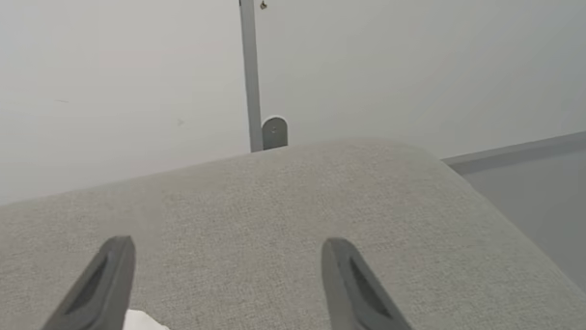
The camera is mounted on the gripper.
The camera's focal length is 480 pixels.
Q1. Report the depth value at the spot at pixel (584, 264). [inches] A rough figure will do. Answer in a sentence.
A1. Looking through the camera, the spot at pixel (584, 264) is about 33 inches away.

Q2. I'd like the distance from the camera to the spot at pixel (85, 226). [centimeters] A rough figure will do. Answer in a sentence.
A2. The camera sees the spot at pixel (85, 226) at a depth of 41 centimeters.

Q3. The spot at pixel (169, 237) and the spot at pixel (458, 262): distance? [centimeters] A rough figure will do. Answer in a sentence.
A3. Going straight from the spot at pixel (169, 237) to the spot at pixel (458, 262) covers 23 centimeters.

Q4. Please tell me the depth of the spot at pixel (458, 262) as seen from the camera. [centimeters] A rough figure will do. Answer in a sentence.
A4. From where the picture was taken, the spot at pixel (458, 262) is about 39 centimeters away.

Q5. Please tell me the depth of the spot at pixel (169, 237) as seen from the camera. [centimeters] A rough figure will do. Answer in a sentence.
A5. The estimated depth of the spot at pixel (169, 237) from the camera is 40 centimeters.

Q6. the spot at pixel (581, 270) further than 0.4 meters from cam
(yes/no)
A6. Yes.

